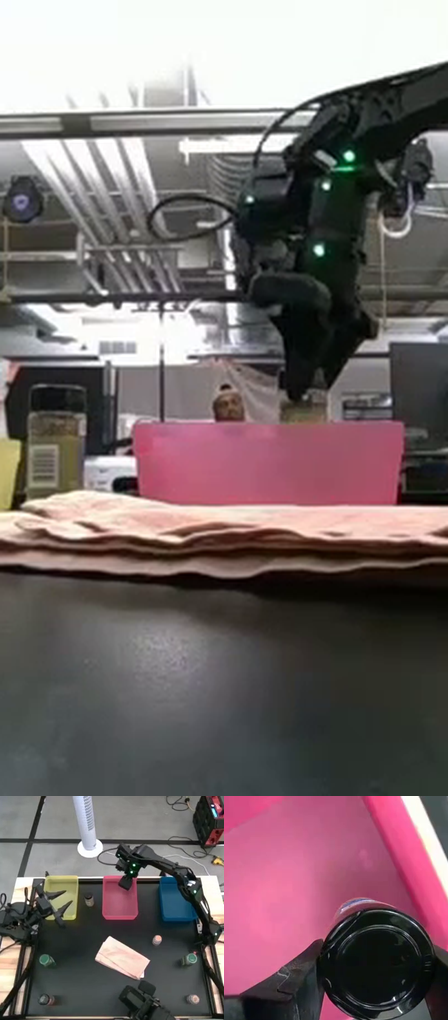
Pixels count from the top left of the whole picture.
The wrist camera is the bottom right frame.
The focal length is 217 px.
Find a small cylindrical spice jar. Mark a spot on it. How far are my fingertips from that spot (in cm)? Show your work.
Where the fingertips would meet: pixel (376, 950), depth ~ 10.9 cm
Small cylindrical spice jar: pixel (375, 963), depth ~ 8.6 cm
Forward = object depth - fingertip depth = 8.6 - 10.9 = -2.3 cm
Right of the fingertips ~ -0.3 cm
Down from the fingertips ~ 0.1 cm
Distance = sqrt(forward**2 + right**2 + down**2) = sqrt((-2.3)**2 + (-0.3)**2 + 0.1**2) = 2.3 cm
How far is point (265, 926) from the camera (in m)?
0.21
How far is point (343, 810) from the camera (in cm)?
19.4
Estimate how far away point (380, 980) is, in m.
0.09
